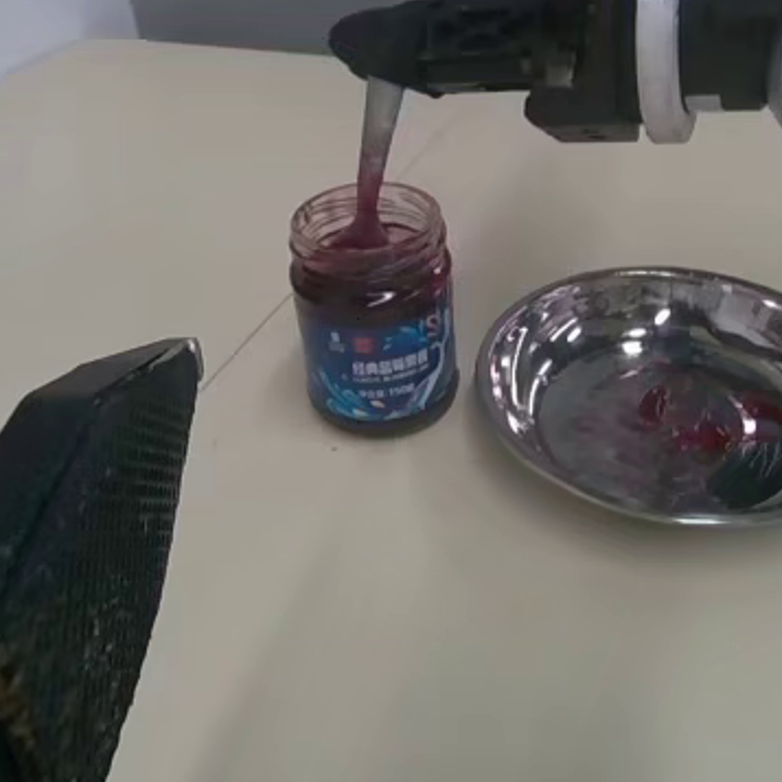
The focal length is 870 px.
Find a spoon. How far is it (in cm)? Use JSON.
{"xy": [377, 150], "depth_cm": 30.2}
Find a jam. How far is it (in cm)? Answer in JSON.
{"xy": [364, 228], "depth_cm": 29.9}
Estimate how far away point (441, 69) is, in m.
0.274
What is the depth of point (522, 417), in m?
0.313
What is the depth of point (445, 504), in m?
0.294
